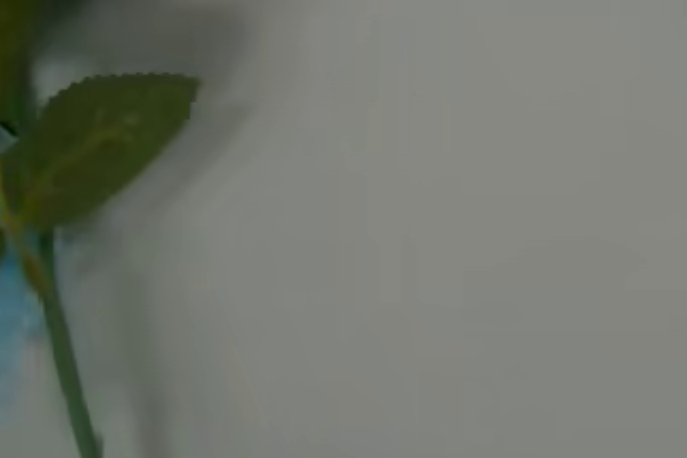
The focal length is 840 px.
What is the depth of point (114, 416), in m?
0.260
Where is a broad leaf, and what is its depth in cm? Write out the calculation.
Pixel: (82, 145)
Endpoints: (18, 213), (155, 76)
Apparent size = √((155 − 18)² + (213 − 76)²) = 194 px
Real size ≈ 5.1 cm
Depth = focal length × real size ÷ apparent size = 840 × 5.1 ÷ 194 = 22.1 cm
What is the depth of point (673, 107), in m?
0.207
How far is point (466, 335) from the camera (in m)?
0.230
